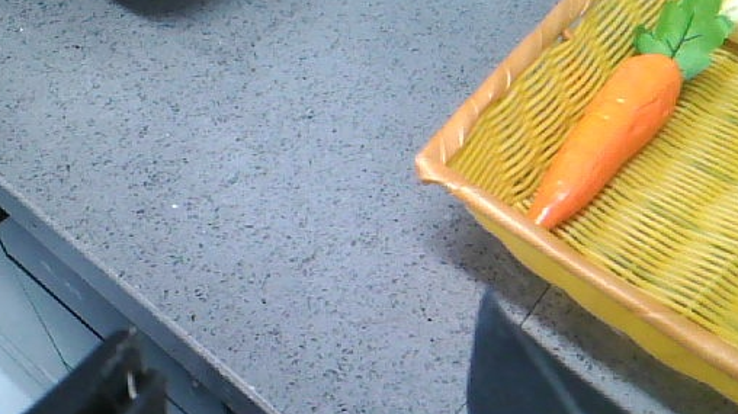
1. Would a sideways shift to the camera's left take the gripper away from or toward the orange toy carrot?
away from
2. To tap the orange toy carrot on the edge nearest to the gripper, which edge should the gripper aim for, right or left as seen by the camera?
left
3. Gust hitting the yellow basket at (x=661, y=257) on its outward-facing side: would it move left or right in the photo?
left
